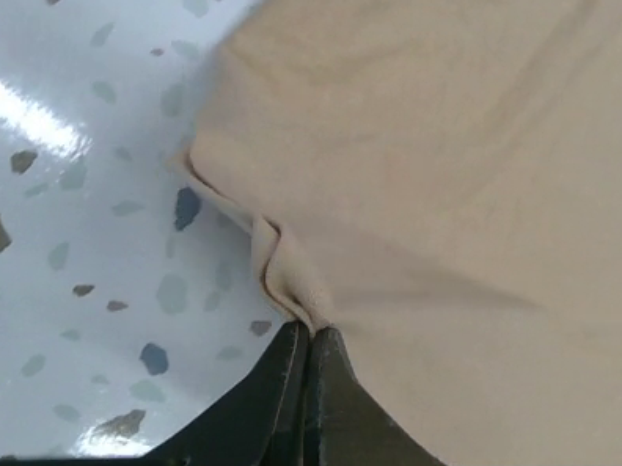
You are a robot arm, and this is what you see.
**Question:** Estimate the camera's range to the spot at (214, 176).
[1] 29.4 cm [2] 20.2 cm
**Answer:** [1]

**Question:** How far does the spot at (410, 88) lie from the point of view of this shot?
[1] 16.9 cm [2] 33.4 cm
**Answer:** [2]

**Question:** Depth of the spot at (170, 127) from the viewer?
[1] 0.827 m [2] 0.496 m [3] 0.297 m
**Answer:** [3]

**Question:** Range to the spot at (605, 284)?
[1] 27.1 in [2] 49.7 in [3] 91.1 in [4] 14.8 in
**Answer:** [4]

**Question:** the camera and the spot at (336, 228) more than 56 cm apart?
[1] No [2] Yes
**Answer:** [1]

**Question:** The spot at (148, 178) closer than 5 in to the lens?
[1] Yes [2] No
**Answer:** [2]

